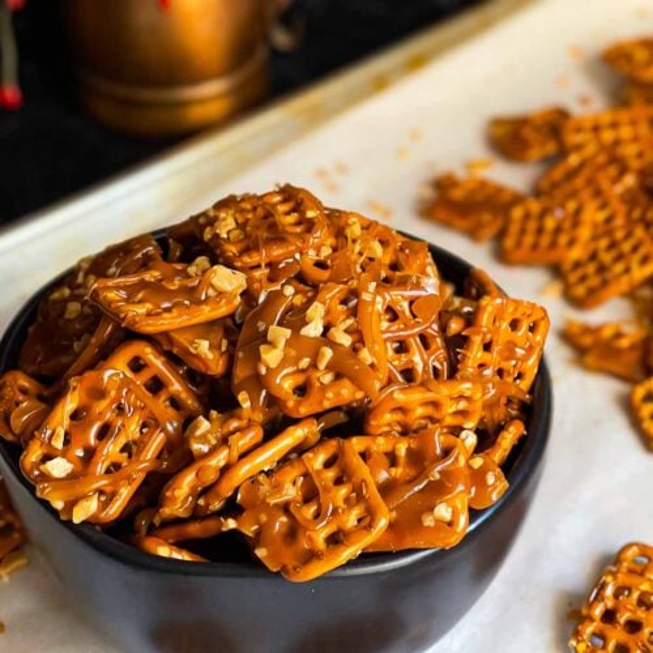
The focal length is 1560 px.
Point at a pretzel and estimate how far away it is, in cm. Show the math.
Pixel: (94, 447)
Edges: (60, 515), (131, 379)
Size in the image = sqrt((131 - 60)^2 + (515 - 379)^2) = 153 px
True size: about 3.3 cm
Distance from the camera = focal length * true size / size in the image = 1560 * 3.3 / 153 = 33.6 cm
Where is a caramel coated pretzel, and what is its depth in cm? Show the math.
Pixel: (171, 295)
Edges: (94, 301), (246, 286)
Size in the image = sqrt((246 - 94)^2 + (301 - 286)^2) = 153 px
True size: about 3.3 cm
Distance from the camera = focal length * true size / size in the image = 1560 * 3.3 / 153 = 33.6 cm
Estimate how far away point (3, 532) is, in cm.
40.5
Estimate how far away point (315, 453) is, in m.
0.330
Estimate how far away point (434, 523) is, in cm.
32.7
